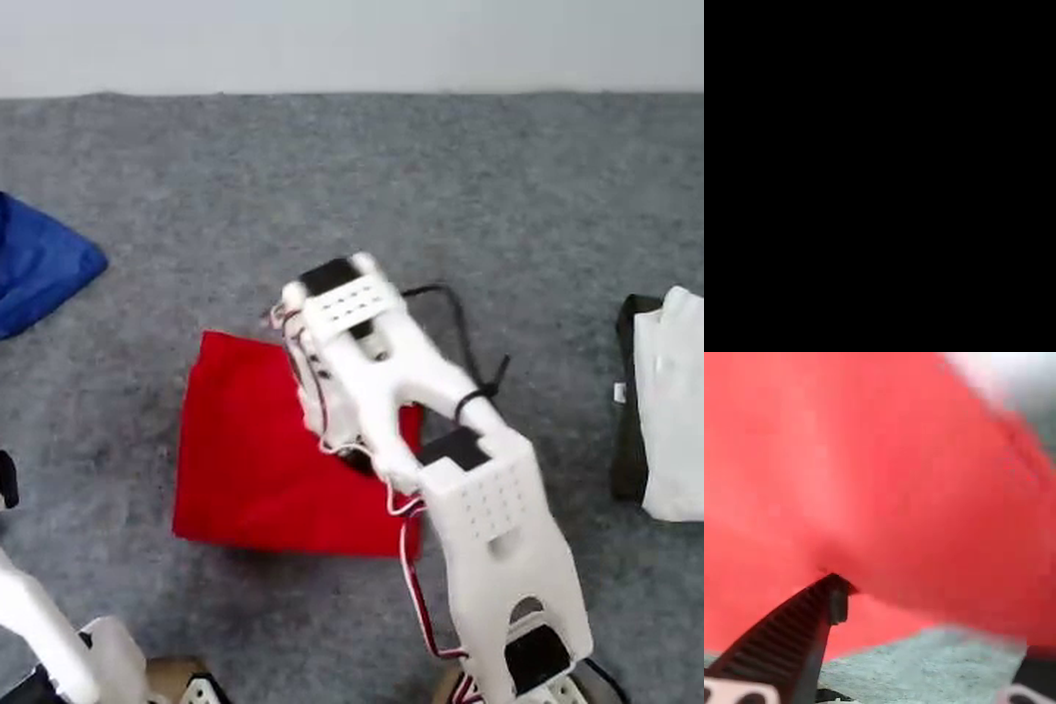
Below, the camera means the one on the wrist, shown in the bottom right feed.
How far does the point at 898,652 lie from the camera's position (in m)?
0.18

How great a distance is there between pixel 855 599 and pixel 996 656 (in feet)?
0.27

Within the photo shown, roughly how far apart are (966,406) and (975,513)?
0.109 ft

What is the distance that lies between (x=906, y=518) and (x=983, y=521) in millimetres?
23

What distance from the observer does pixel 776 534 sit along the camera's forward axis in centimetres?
11.5

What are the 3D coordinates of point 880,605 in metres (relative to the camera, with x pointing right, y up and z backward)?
(0.000, -0.034, -0.143)

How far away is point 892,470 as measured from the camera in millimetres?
90

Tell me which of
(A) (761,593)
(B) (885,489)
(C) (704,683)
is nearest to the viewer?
(C) (704,683)

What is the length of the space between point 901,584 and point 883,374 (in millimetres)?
81

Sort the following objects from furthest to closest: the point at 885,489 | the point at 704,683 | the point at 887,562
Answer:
1. the point at 887,562
2. the point at 885,489
3. the point at 704,683

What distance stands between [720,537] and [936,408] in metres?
0.09

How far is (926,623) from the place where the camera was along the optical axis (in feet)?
0.49

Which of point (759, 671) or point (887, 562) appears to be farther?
point (887, 562)

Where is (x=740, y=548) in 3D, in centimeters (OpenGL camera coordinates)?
(-5.2, -0.8, -12.3)

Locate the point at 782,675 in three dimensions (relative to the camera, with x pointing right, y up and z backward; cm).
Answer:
(-2.5, -3.7, -8.3)

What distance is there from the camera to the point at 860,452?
0.09m

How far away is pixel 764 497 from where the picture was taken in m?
0.10

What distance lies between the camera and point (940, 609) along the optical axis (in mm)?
139

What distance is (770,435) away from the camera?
0.09 m

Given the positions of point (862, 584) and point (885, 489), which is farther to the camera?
point (862, 584)

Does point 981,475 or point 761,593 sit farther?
point 761,593

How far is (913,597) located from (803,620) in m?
0.05

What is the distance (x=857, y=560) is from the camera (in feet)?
0.40
